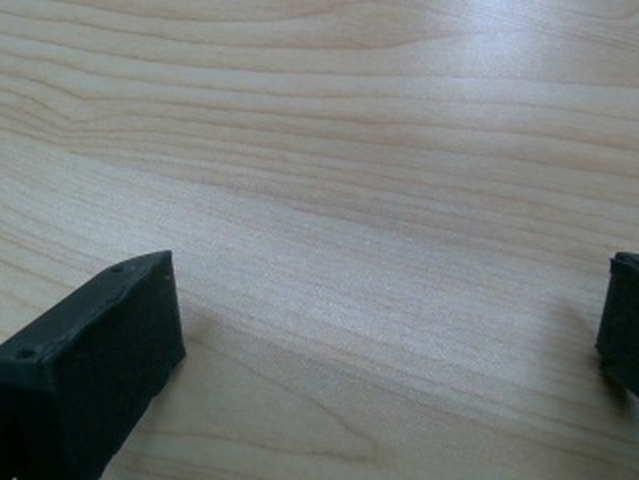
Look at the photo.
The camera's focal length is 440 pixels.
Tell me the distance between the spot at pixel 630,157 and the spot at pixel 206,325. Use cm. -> 12.2
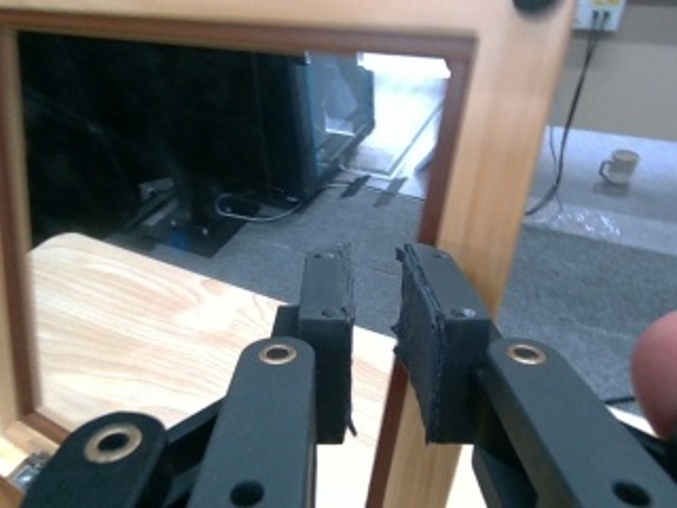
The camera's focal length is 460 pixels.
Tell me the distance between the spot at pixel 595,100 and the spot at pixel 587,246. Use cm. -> 45.3
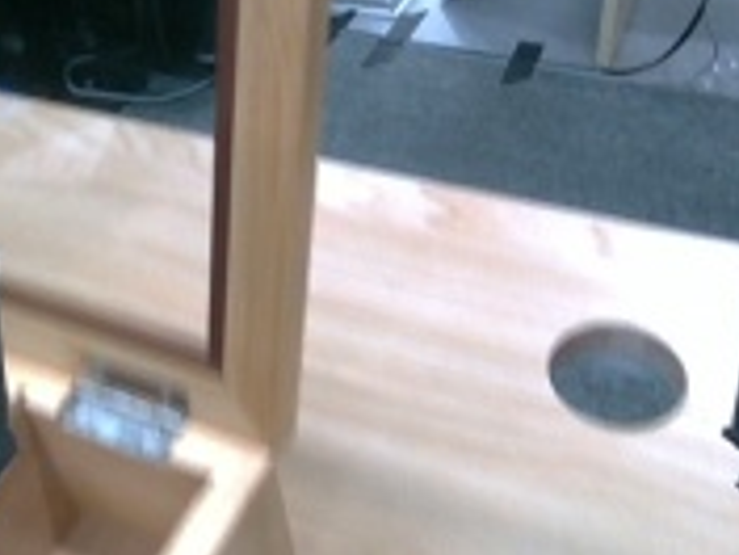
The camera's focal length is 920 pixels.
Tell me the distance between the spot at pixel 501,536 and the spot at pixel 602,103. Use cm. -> 141.0
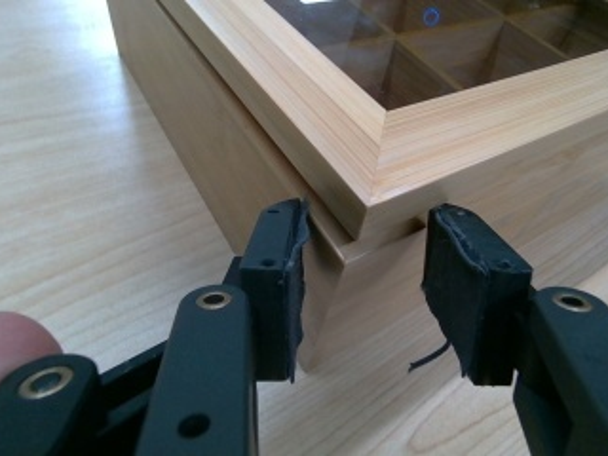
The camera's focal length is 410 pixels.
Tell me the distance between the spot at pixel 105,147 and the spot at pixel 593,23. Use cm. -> 26.5
